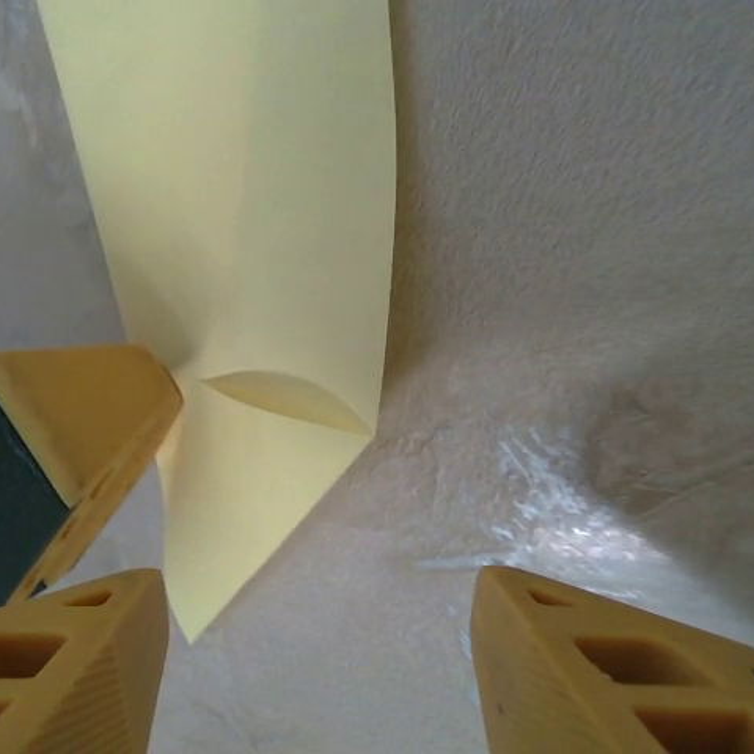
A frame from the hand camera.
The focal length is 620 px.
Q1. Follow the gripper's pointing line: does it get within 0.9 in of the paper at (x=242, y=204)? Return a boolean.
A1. False

